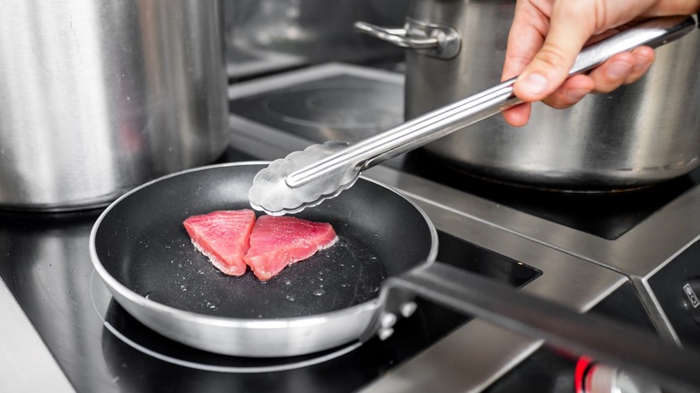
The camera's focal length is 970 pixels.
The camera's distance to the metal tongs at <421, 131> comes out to 61.5 cm.
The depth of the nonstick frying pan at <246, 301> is 62.0 cm.
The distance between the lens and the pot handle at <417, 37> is 77.6 cm.
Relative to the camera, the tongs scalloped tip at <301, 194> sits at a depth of 65.0 cm.
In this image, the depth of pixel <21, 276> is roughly 63.7 cm.
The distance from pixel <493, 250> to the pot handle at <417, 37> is 19.9 cm.
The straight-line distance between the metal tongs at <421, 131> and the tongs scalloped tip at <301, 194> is 9.4 cm.
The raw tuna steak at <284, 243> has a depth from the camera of 66.0 cm.
